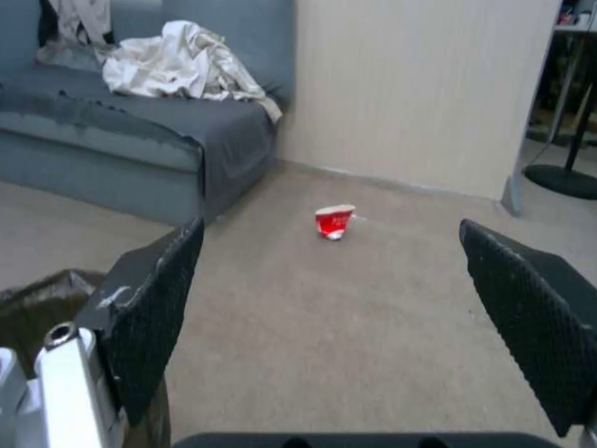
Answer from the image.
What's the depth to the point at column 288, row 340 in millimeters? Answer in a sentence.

The point at column 288, row 340 lies at roughly 707 millimetres from the camera.

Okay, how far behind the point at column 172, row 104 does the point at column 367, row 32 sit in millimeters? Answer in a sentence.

The extra depth of the point at column 367, row 32 over the point at column 172, row 104 is 320 millimetres.

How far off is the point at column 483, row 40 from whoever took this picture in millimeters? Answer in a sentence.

From where the picture was taken, the point at column 483, row 40 is about 1329 millimetres away.

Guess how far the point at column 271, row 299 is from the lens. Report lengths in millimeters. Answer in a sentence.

The z-distance from the camera to the point at column 271, row 299 is 812 millimetres.

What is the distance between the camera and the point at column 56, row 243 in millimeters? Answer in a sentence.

From the viewpoint of this photo, the point at column 56, row 243 is 933 millimetres away.

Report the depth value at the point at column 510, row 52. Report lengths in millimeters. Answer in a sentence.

The depth of the point at column 510, row 52 is 1320 millimetres.

